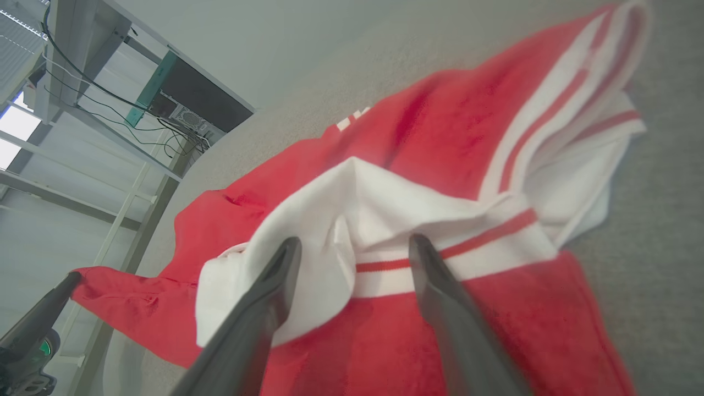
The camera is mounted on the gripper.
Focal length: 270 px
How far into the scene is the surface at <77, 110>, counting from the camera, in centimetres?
about 95.2 centimetres
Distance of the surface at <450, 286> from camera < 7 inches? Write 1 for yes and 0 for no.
1
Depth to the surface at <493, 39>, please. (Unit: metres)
about 0.157 metres
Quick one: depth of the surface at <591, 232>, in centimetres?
about 8.6 centimetres
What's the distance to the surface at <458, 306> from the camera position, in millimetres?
about 69 millimetres
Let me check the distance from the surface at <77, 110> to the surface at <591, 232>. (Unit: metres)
about 1.422 metres
